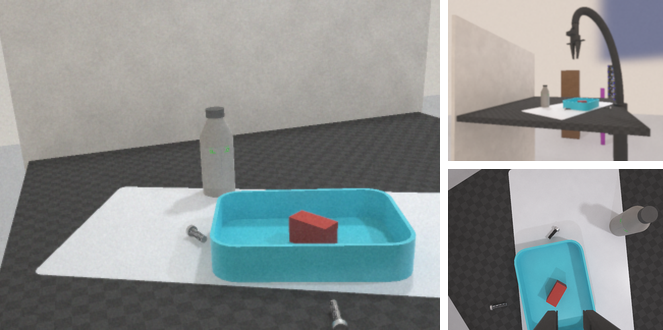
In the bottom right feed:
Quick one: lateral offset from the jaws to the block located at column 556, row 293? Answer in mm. Maybe 11 mm left.
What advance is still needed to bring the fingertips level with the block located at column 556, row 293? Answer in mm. About 263 mm, forward only.
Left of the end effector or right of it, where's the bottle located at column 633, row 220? Pretty sure it's right.
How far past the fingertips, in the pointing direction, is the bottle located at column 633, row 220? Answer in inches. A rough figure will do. Approx. 7 in.
